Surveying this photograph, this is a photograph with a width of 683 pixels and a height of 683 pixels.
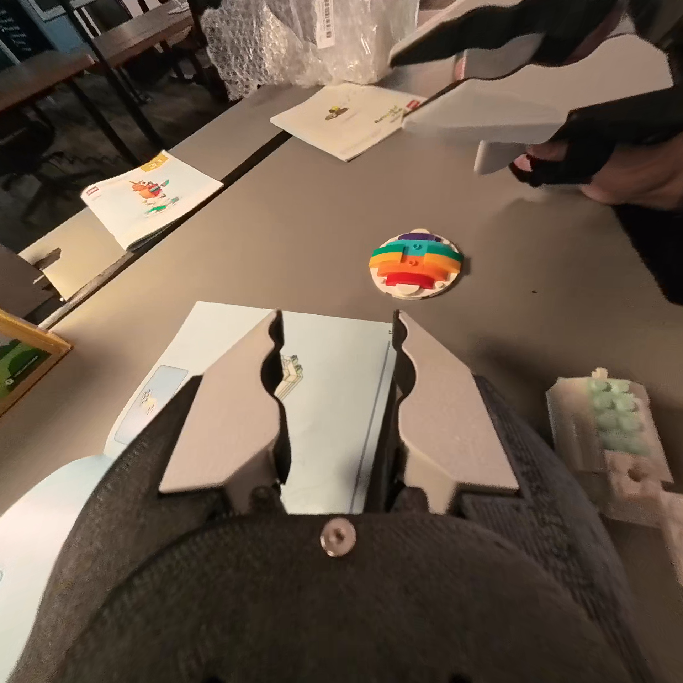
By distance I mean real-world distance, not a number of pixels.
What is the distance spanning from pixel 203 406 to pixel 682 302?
24.6 centimetres

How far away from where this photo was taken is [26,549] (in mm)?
130

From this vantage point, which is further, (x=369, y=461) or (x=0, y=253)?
(x=0, y=253)

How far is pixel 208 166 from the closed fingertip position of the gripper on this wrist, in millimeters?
336

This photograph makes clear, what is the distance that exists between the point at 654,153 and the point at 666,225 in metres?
0.059

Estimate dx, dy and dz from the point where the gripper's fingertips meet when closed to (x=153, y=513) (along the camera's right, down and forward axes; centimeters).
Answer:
(-3.8, 4.9, -9.5)

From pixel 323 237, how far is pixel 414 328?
164 millimetres

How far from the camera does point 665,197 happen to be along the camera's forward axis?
17.2 centimetres

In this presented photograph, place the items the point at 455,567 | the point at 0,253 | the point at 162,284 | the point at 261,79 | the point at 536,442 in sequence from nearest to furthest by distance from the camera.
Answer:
1. the point at 455,567
2. the point at 536,442
3. the point at 162,284
4. the point at 0,253
5. the point at 261,79

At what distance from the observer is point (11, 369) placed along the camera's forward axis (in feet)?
0.703

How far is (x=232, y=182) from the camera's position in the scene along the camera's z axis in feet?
1.088

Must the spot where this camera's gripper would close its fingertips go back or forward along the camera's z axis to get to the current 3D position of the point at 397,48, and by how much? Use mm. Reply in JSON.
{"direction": "back", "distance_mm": 25}

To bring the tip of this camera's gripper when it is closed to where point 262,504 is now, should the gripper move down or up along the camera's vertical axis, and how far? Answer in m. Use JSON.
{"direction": "down", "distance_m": 0.048}

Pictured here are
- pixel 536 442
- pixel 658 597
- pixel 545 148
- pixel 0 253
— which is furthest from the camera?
pixel 0 253

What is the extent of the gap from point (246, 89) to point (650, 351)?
0.534 metres

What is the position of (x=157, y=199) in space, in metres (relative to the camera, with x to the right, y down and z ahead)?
(-0.217, -0.167, 0.338)

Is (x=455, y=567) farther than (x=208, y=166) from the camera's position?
No

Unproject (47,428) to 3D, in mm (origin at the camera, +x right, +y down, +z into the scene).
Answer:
(-211, 63, 205)

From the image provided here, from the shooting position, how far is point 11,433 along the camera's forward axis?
0.687 ft

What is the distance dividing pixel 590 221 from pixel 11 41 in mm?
6868

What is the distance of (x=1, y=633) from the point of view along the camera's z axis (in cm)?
12.3

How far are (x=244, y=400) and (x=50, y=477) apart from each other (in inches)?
5.92

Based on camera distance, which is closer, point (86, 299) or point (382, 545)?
point (382, 545)

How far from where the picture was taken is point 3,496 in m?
0.185

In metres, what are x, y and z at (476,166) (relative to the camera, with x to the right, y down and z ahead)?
(0.077, -0.100, 0.164)

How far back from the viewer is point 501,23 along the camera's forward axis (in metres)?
0.122

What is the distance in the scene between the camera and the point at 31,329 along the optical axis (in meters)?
0.217
